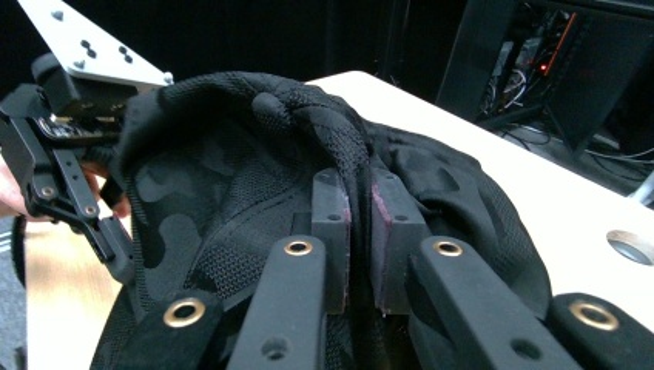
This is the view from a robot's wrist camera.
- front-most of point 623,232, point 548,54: point 623,232
